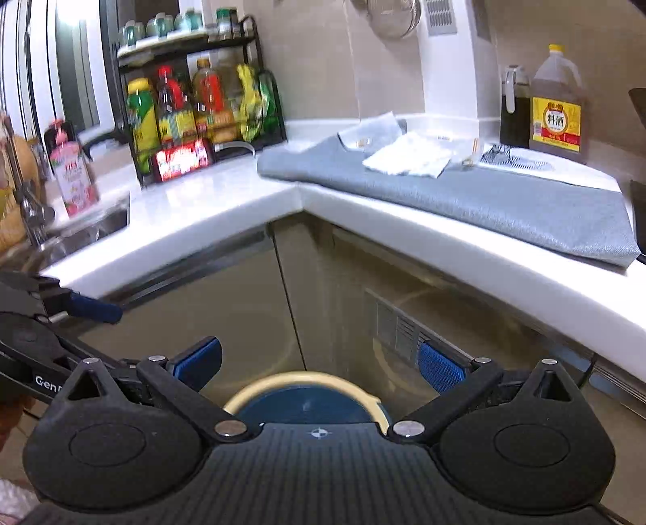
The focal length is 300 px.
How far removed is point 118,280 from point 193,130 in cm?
51.2

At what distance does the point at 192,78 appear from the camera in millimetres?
633

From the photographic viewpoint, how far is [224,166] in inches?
24.79

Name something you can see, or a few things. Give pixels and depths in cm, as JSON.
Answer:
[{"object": "table", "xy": [226, 197], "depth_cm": 41.1}]

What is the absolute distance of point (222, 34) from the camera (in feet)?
2.03

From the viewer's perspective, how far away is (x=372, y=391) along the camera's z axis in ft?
1.75

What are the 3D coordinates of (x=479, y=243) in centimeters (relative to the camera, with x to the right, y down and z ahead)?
(12.1, -2.2, 21.0)

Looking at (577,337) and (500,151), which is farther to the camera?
(500,151)

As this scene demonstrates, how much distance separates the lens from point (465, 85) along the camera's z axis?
535 millimetres

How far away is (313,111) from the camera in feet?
2.22

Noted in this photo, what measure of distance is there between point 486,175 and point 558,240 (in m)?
0.19

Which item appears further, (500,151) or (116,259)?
(500,151)

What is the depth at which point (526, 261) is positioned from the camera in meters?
0.18

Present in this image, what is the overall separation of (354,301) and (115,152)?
822 millimetres

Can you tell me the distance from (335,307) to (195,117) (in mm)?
592

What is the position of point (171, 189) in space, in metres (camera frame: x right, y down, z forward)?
(-0.306, -0.167, 0.548)

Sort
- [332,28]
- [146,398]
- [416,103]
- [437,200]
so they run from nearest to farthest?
[146,398], [437,200], [332,28], [416,103]

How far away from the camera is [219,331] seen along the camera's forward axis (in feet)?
1.44
